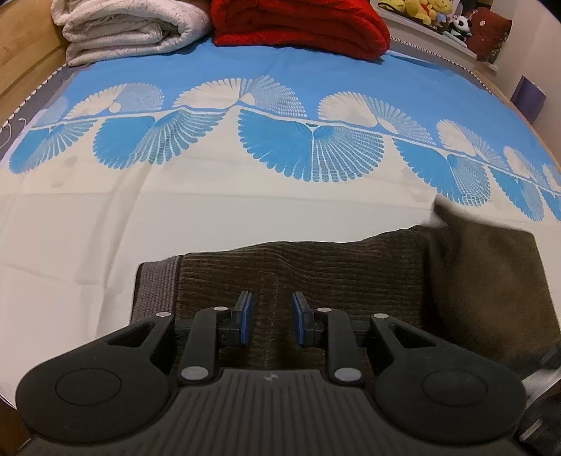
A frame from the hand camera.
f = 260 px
- distance from the spot near (129, 31) to the bed sheet near (87, 228) (cm)?
- 70.4 centimeters
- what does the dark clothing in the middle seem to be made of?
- it seems to be made of a soft, dark woven or knit fabric.
- how far is the spot at pixel (189, 126) from the spot near (156, 291) in real life
[cm]
- 31.3 centimeters
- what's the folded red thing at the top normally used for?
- it looks like a blanket, which is used to keep someone warm.
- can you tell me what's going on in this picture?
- a black two-fingered gripper is held over a dark piece of clothing laid out on a bed with blue and white fan-patterned bedding, with folded blankets and stuffed toys at the far end.
